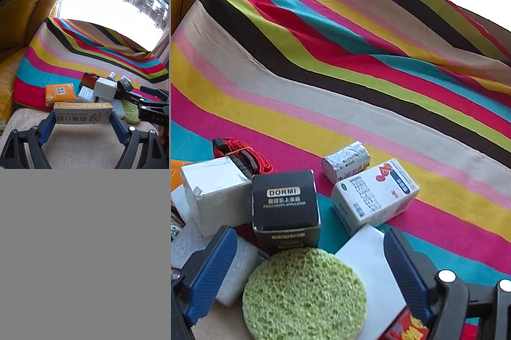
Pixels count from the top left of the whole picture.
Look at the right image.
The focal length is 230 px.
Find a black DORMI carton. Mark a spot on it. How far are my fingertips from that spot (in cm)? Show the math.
Where the fingertips would meet: at (311, 231), depth ~ 12.9 cm
Black DORMI carton: at (286, 209), depth ~ 12.4 cm
Ahead = object depth - fingertip depth = 12.4 - 12.9 = -0.5 cm
Right of the fingertips ~ -1.4 cm
Down from the fingertips ~ -1.4 cm
Distance = sqrt(ahead**2 + right**2 + down**2) = sqrt((-0.5)**2 + (-1.4)**2 + (-1.4)**2) = 2.0 cm
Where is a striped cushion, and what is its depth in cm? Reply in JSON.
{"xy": [419, 103], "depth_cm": 31.9}
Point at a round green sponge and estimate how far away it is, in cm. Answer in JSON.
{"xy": [304, 305], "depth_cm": 11.9}
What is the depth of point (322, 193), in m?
0.22
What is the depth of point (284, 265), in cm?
13.6
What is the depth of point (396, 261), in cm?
9.1
